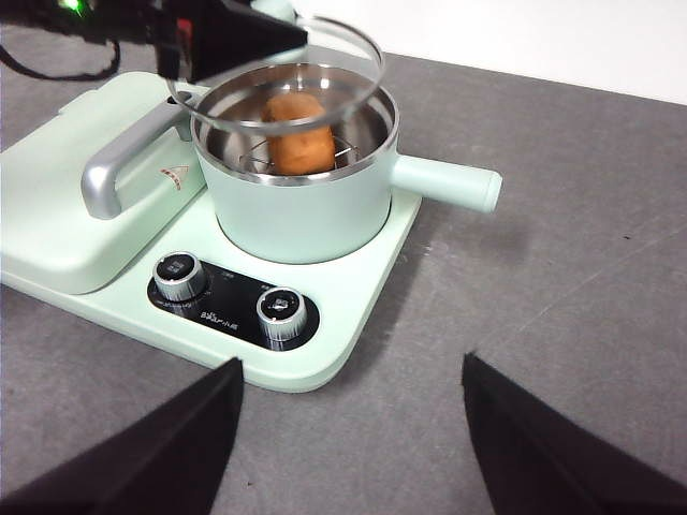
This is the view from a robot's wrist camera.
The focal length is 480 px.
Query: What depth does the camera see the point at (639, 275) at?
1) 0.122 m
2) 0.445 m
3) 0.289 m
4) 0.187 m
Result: 2)
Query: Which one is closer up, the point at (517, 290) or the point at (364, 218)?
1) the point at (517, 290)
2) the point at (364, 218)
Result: 2)
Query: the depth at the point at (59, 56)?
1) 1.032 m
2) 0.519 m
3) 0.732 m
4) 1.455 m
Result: 3)
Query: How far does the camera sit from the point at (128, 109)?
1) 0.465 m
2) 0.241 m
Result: 1)
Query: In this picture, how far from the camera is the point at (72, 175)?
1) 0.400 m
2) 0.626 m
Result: 1)
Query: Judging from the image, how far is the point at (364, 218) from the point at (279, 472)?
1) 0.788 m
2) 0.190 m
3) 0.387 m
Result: 2)
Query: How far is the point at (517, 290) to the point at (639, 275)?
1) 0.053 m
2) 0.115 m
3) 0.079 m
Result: 2)
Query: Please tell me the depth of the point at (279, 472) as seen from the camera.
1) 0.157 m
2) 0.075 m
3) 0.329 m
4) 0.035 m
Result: 3)
